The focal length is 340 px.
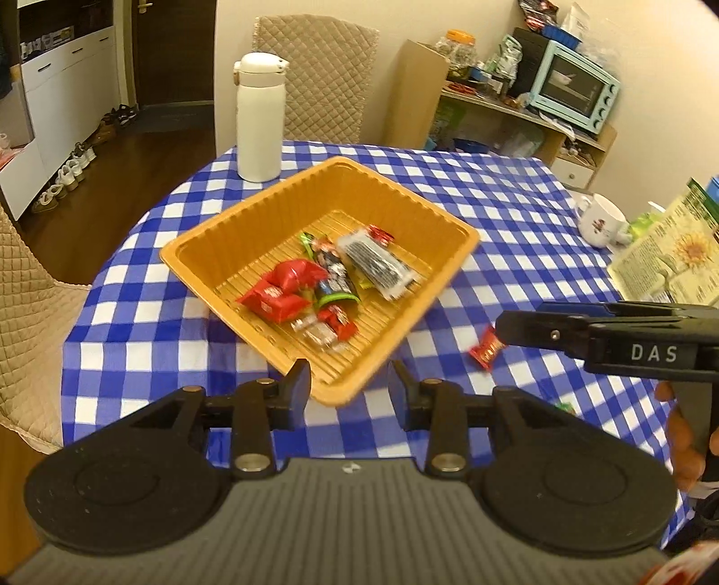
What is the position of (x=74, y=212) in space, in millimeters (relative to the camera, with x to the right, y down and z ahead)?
(-1564, -409, 1382)

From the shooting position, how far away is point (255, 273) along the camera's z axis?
0.355m

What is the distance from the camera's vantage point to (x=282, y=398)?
95 millimetres

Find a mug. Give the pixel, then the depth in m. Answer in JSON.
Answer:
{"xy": [600, 222], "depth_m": 0.498}

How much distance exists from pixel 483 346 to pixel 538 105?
1161mm

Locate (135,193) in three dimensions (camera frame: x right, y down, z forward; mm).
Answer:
(-1212, -512, 1550)

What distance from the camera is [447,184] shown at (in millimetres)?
558

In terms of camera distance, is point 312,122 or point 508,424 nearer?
point 508,424

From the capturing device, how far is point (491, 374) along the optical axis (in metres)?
0.318

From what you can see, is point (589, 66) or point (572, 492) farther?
point (589, 66)

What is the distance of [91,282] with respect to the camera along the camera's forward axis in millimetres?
1143

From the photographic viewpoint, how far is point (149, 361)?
0.258 m

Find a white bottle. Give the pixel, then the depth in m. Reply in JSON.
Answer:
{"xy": [259, 119], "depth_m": 0.399}

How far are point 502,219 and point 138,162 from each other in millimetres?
2164

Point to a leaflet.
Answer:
[674,251]

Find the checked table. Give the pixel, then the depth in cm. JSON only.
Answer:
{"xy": [516, 216], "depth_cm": 53.4}

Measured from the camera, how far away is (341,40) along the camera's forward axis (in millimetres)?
928

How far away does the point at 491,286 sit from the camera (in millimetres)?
403

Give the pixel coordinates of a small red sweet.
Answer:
(380, 235)

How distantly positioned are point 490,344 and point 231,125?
134.9 centimetres

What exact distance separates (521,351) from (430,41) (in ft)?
4.154

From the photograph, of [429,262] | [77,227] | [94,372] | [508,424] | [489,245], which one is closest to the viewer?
[508,424]

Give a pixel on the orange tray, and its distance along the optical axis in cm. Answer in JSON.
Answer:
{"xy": [215, 242], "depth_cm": 31.0}
